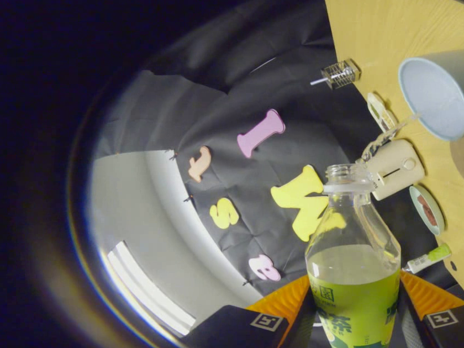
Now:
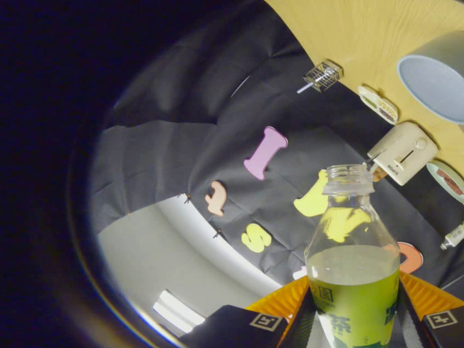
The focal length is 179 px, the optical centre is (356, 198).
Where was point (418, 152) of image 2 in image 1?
[404, 171]
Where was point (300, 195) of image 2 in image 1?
[280, 183]
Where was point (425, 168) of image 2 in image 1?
[406, 190]
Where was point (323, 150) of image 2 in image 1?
[315, 146]
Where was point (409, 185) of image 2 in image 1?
[385, 202]
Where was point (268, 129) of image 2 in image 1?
[271, 111]
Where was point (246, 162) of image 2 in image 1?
[239, 137]
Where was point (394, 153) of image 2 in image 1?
[380, 166]
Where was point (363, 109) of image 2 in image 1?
[366, 117]
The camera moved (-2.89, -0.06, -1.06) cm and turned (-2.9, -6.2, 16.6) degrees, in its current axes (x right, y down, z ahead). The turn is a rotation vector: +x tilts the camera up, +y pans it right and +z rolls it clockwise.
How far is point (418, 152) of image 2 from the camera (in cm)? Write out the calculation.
Match in image 1: (404, 171)
Lens distortion: too large to triangulate
Estimated depth ≈ 42.1 cm
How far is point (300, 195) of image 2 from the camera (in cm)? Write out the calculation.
Match in image 1: (280, 183)
Lens distortion: too large to triangulate
Estimated depth ≈ 84.8 cm
